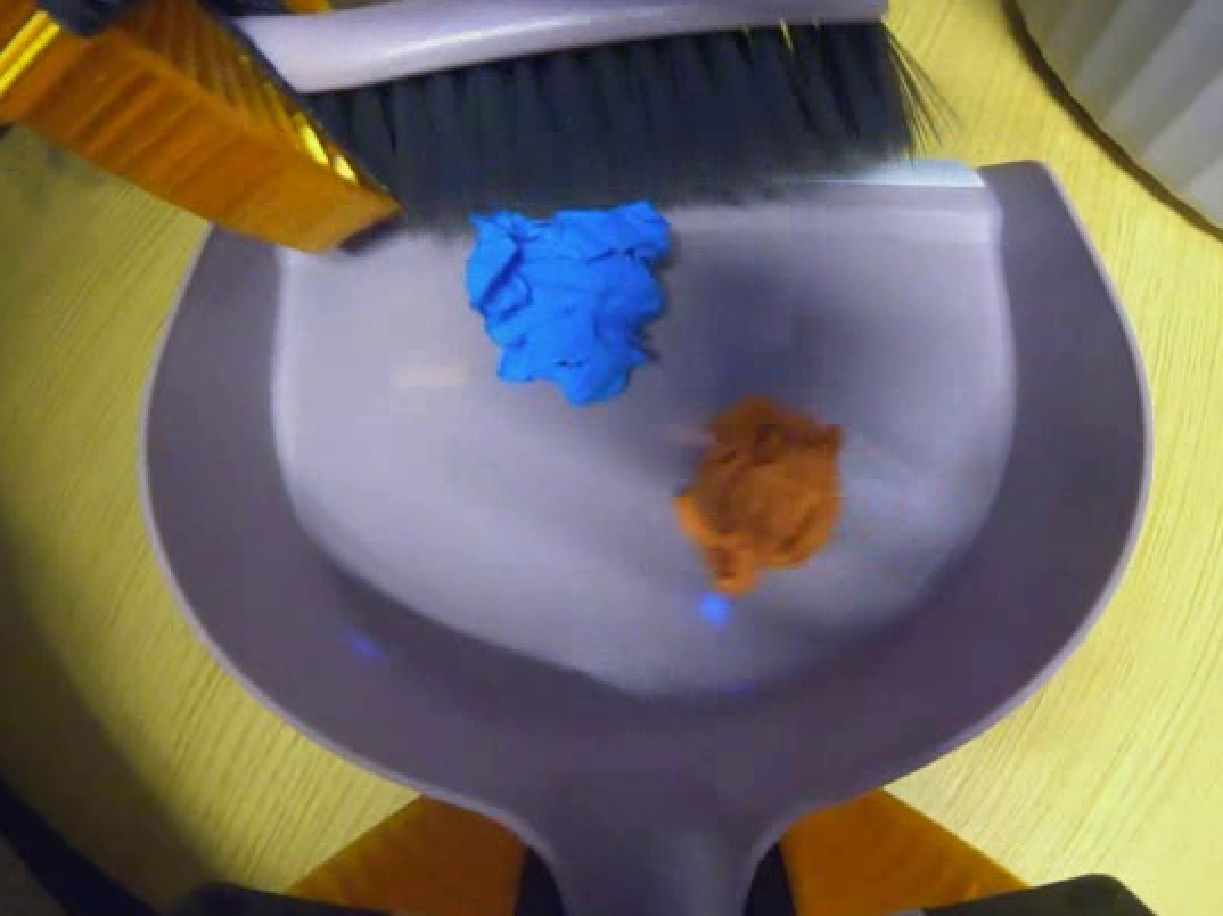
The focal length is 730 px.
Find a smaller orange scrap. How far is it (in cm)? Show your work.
Pixel: (759, 493)
Edges: (695, 477), (832, 532)
Apparent size = √((832 - 695)² + (532 - 477)²) = 148 px
Actual size ≈ 3.3 cm
Depth = focal length × actual size / apparent size = 730 × 3.3 / 148 = 16.3 cm
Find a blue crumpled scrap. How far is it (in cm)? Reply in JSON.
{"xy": [570, 297], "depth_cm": 16.3}
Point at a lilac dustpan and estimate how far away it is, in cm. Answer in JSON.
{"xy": [554, 725], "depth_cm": 13.2}
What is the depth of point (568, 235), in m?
0.16
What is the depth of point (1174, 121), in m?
0.16
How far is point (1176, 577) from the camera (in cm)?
16.3
